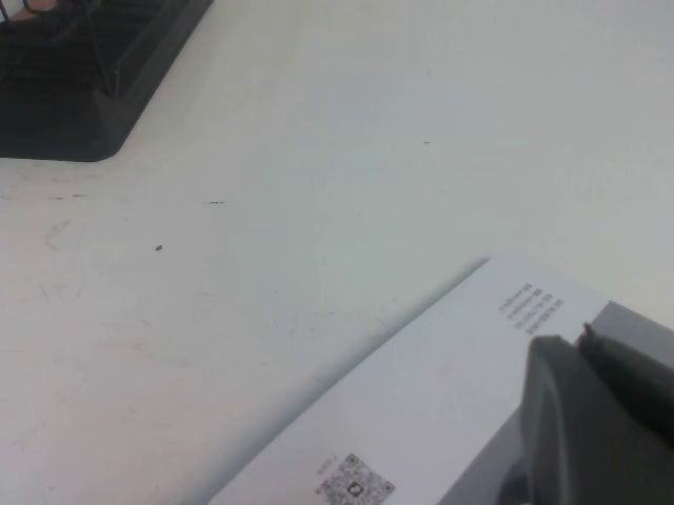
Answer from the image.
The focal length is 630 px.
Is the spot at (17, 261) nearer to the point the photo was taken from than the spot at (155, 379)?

No.

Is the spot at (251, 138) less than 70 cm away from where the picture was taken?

Yes.

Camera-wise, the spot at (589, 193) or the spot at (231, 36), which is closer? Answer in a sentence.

The spot at (589, 193) is in front.

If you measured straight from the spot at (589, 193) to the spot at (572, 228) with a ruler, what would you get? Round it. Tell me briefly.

roughly 4 cm

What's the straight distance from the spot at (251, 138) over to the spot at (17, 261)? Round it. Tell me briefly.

Roughly 16 cm in a straight line.

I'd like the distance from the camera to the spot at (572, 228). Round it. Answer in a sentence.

The spot at (572, 228) sits about 35 cm away.

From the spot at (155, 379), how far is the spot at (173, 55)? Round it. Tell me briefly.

Around 33 cm, point to point.

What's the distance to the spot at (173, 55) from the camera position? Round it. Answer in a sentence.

It's 51 cm away.

